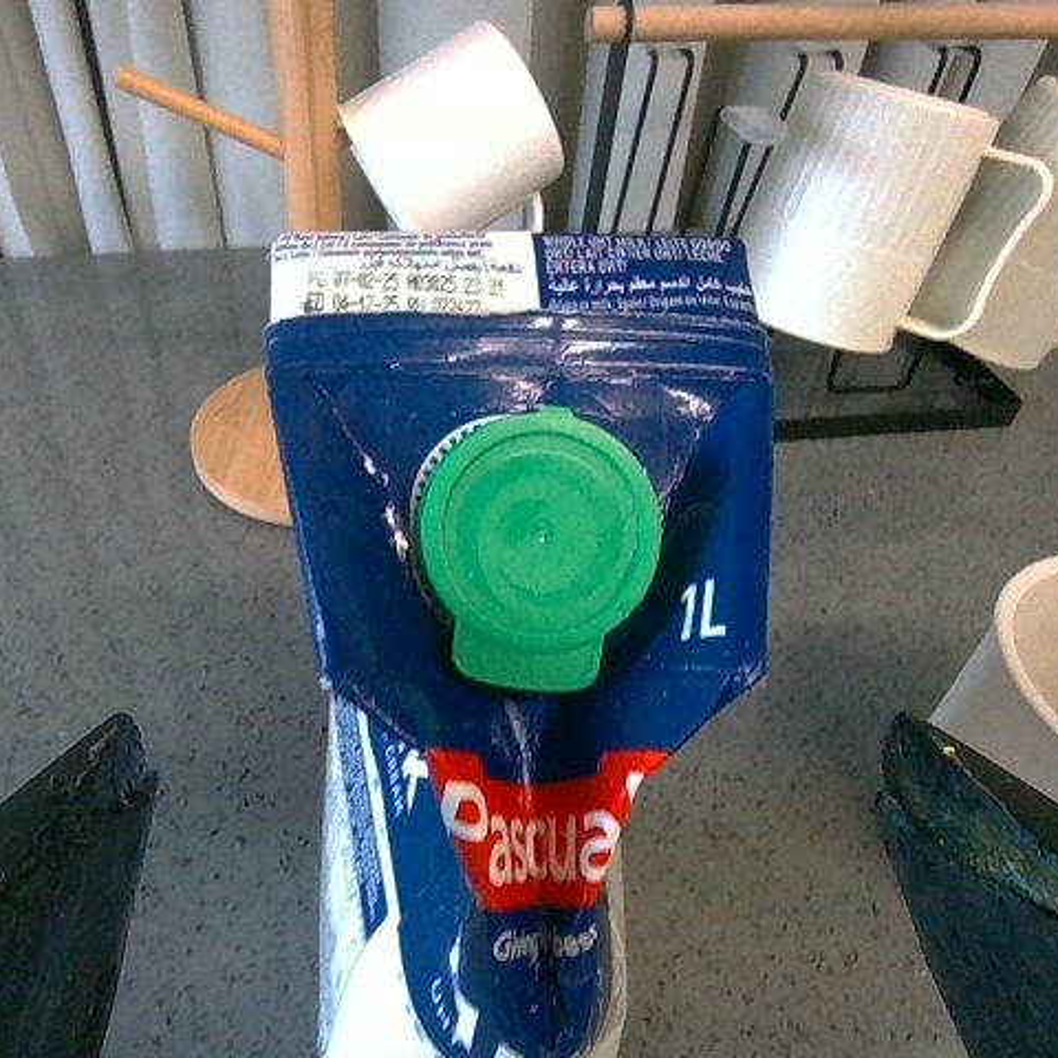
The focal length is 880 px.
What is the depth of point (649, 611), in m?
0.106
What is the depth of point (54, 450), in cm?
42.0
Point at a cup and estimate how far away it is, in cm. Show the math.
Pixel: (867, 181)
Edge pixels: (766, 173), (1000, 270)
Size in pixels = sqrt((1000 - 766)^2 + (270 - 173)^2) = 253 px
Physical size: about 10.1 cm
Depth = focal length * physical size / size in pixels = 880 * 10.1 / 253 = 35.1 cm
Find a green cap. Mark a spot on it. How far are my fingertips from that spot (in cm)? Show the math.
Where the fingertips would meet: at (496, 728), depth: about 10.2 cm
Green cap: at (538, 519), depth: about 10.3 cm
Forward = object depth - fingertip depth = 10.3 - 10.2 = 0.1 cm
Right of the fingertips: about 0.5 cm
Down from the fingertips: about -2.4 cm
Distance = sqrt(forward^2 + right^2 + down^2) = sqrt(0.1^2 + 0.5^2 + (-2.4)^2) = 2.5 cm
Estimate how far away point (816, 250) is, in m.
0.355
